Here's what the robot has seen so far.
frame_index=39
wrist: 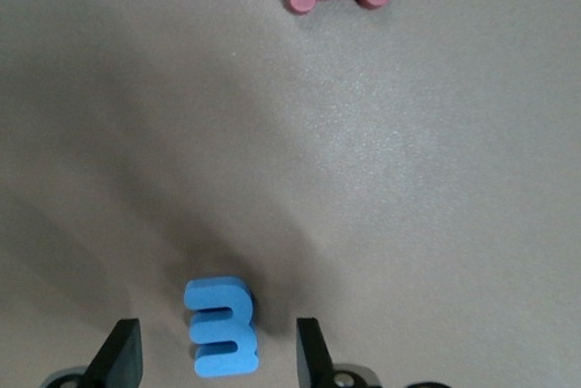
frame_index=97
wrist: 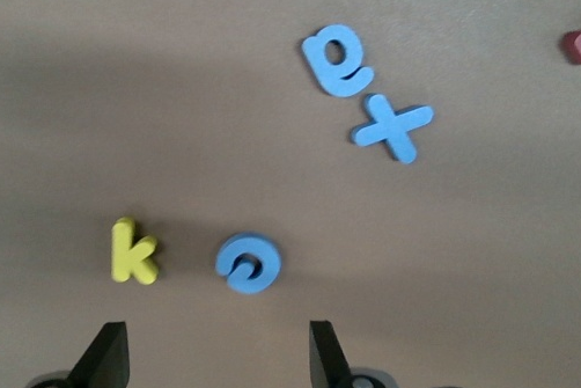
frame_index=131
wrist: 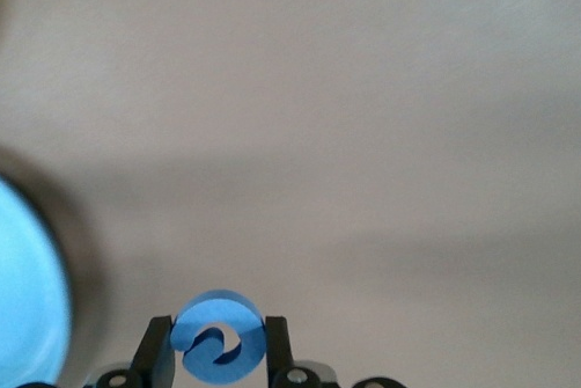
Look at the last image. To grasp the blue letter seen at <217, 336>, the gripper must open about 29 millimetres.
